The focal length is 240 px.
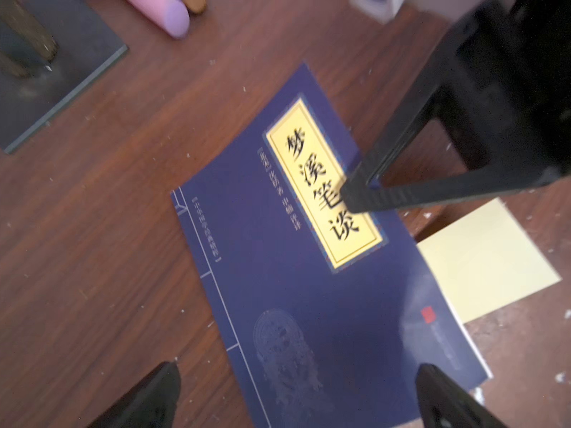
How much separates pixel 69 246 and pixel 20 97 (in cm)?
15.6

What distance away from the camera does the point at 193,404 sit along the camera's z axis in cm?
15.5

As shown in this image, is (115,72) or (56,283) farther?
(115,72)

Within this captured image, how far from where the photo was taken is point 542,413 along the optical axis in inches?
4.97

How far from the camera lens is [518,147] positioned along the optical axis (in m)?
0.087

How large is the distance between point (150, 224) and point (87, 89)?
0.149 metres

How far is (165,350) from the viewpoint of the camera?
16.7 cm

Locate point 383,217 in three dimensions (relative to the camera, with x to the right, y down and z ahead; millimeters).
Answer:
(53, 2, 125)

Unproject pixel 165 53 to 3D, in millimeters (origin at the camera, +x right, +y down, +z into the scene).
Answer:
(-111, -140, 237)

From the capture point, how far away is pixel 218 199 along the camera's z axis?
182 millimetres

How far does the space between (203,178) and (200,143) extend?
3.3cm

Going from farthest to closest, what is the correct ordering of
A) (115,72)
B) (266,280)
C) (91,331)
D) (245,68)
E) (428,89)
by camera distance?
(115,72), (245,68), (91,331), (266,280), (428,89)

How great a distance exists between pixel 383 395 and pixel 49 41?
0.388 m

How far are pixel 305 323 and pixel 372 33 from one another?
0.744 ft

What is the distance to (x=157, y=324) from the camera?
0.173m

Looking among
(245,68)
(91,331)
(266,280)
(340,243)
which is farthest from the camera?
(245,68)

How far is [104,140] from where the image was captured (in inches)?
8.74

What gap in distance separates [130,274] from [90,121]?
14.2 cm

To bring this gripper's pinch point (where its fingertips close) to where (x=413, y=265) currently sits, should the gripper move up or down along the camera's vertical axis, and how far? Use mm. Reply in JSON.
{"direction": "up", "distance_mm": 30}

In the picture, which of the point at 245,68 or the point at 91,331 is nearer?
the point at 91,331

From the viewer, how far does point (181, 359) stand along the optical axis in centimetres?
16.4

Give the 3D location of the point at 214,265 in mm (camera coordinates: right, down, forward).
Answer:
(-50, 35, 175)

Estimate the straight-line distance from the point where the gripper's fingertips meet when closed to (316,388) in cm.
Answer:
6.1

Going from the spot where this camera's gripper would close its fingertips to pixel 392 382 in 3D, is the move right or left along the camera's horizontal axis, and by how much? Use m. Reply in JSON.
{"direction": "right", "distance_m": 0.049}

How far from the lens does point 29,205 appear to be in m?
0.216

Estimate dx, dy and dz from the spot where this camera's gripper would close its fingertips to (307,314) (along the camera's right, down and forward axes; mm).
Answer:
(8, 3, 49)
